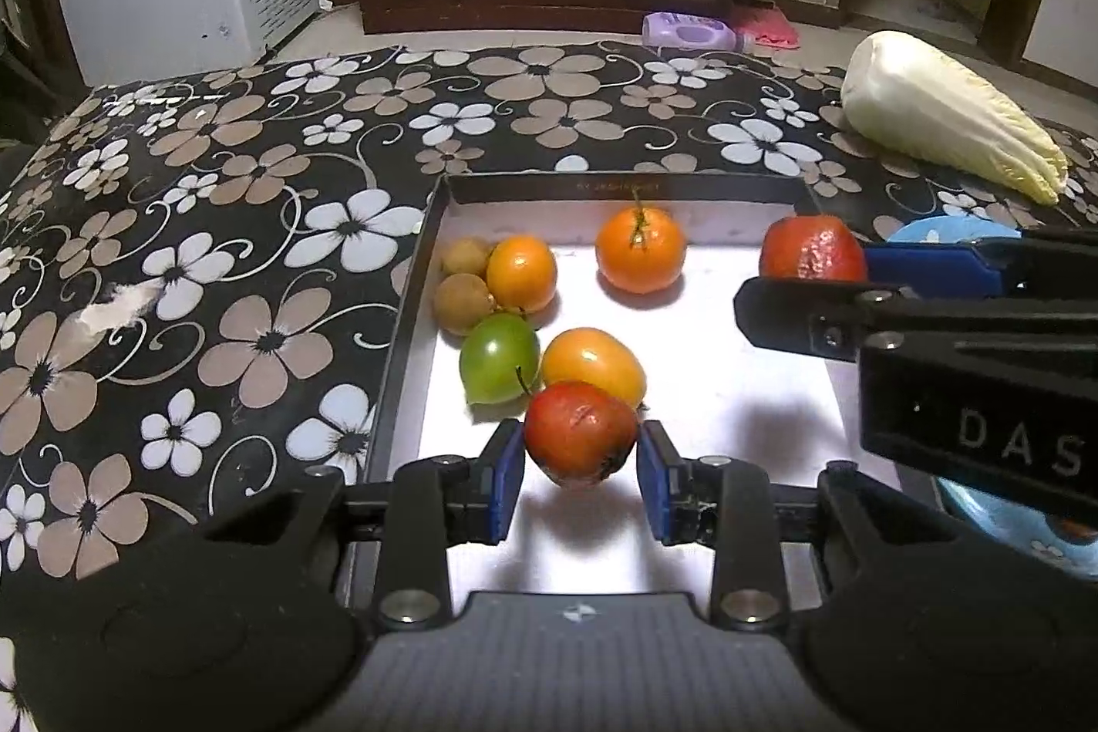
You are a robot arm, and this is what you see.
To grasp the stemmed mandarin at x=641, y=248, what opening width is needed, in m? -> 0.039 m
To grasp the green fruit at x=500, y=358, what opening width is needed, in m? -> 0.030 m
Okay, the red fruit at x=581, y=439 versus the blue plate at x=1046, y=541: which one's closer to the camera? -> the red fruit
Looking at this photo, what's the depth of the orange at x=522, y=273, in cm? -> 23.2 cm
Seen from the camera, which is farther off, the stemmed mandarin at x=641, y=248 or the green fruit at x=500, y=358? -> the stemmed mandarin
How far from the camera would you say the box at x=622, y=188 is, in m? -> 0.262 m
